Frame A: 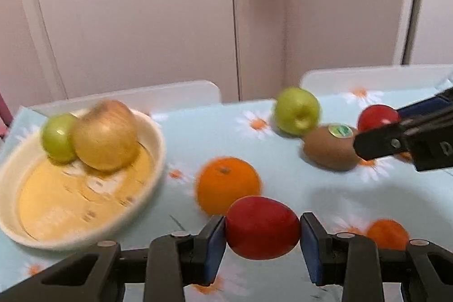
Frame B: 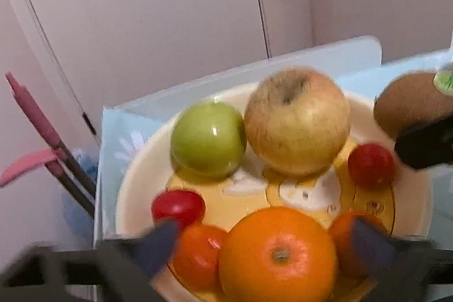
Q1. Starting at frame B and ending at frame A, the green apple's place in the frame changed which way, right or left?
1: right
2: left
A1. 1

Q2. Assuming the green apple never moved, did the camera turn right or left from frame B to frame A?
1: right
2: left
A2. 2

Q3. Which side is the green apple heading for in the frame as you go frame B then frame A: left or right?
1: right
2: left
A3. 1

